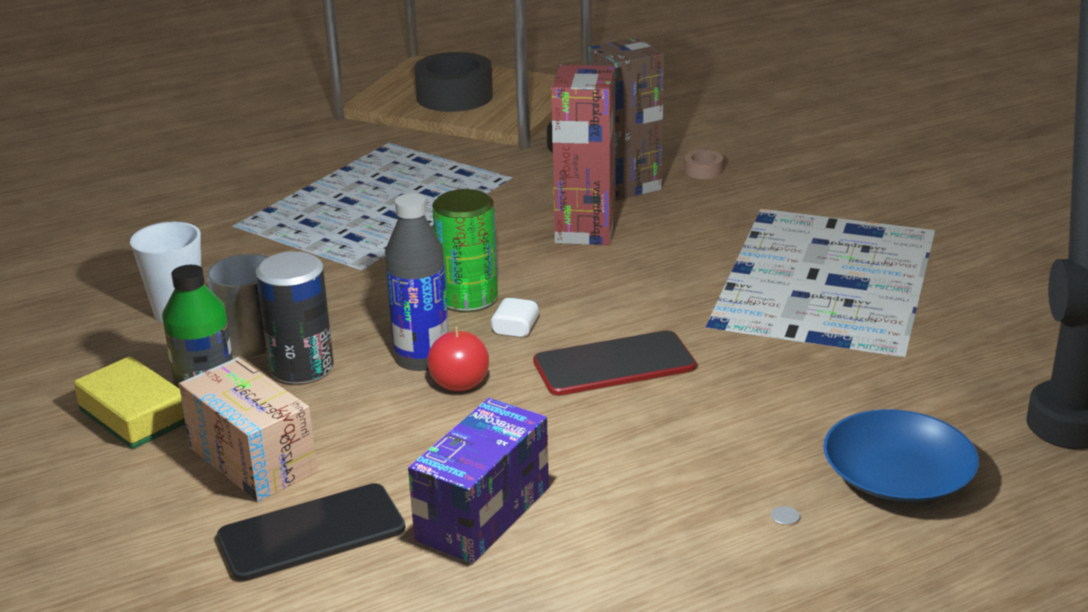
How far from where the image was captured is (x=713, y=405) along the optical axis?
1448mm

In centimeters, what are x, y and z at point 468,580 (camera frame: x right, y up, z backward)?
(-6.3, -22.9, -123.2)

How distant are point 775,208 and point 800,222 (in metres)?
0.047

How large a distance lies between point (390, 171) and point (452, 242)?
39.9 cm

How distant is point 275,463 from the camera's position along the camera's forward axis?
1328 mm

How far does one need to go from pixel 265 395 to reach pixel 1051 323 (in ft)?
2.710

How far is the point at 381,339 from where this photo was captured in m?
1.573

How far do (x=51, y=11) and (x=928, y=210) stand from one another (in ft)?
5.119

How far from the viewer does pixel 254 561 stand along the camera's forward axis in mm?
1247

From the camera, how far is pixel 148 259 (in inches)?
61.44

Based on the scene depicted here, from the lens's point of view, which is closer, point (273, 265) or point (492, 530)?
point (492, 530)

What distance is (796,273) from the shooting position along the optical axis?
1675 mm

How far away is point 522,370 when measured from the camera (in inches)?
59.51

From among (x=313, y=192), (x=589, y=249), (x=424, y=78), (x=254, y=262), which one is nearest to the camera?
(x=254, y=262)

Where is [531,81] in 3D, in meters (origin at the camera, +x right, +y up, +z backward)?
(-0.019, 0.330, -2.167)

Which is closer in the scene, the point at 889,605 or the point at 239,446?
the point at 889,605

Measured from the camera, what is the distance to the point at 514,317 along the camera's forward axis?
1.558 metres

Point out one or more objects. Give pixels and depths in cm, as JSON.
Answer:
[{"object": "box", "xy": [249, 428], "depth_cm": 130.2}, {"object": "phone", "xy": [309, 531], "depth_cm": 128.0}]
